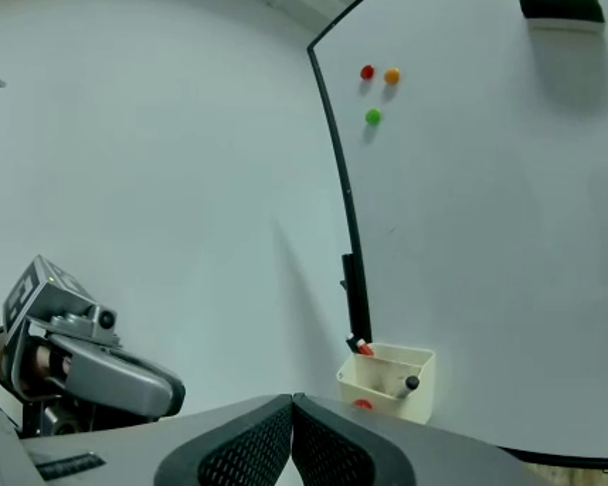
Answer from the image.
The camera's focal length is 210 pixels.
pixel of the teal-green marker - Can't see any teal-green marker.
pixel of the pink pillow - Not in frame.
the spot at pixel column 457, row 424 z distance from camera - 20 cm.
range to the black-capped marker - 18 cm.
